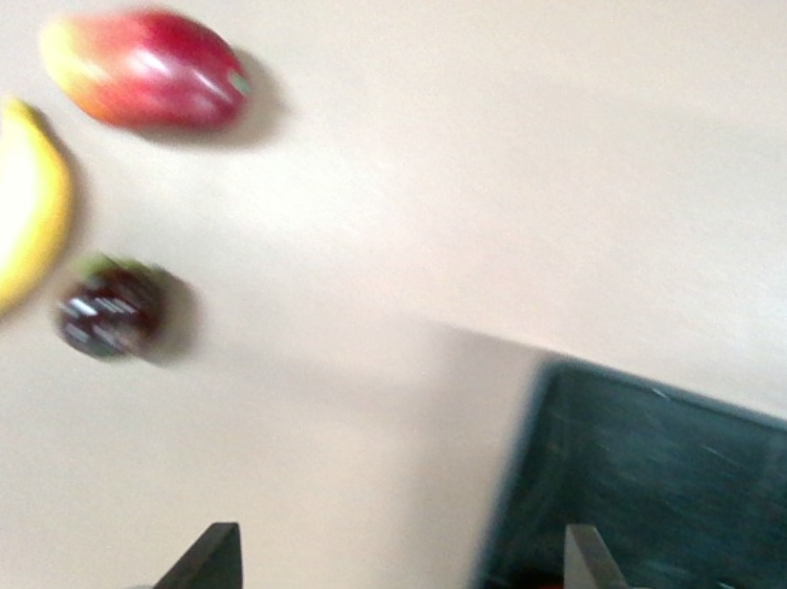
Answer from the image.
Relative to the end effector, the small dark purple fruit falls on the left.
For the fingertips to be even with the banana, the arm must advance 19.3 cm.
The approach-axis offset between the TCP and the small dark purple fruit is 16.4 cm.
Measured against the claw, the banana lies left.
